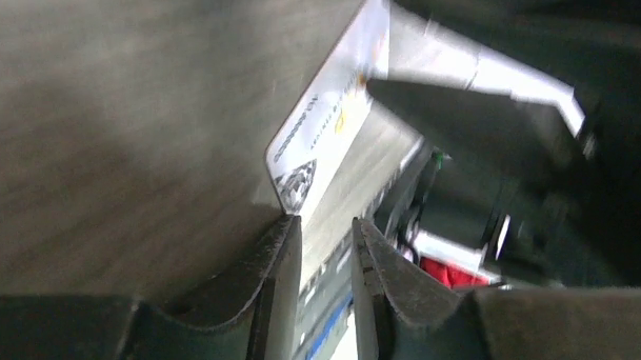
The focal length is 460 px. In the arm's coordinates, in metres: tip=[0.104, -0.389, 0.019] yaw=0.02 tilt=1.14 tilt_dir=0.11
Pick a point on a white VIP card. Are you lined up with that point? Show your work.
White VIP card: pixel (308, 146)
Going straight down, the gripper lands at: (290, 214)
Gap right in the picture ≈ 0.014 m
Gap up in the picture ≈ 0.019 m
Picture right, in the arm's axes = (cos(yaw), sin(yaw)) = (cos(0.02), sin(0.02)) = (1.000, 0.020)
Picture up, in the arm's axes = (-sin(yaw), cos(yaw)) = (-0.020, 1.000)
Move = gap right × picture right + gap up × picture up = 0.014 × (1.000, 0.020) + 0.019 × (-0.020, 1.000) = (0.014, 0.019) m
Target = tip + move = (0.104, -0.389) + (0.014, 0.019) = (0.118, -0.370) m
Distance to move = √(0.014² + 0.019²) = 0.024 m
Lined up (within 0.02 m)? 0.024 ≥ 0.02, so no
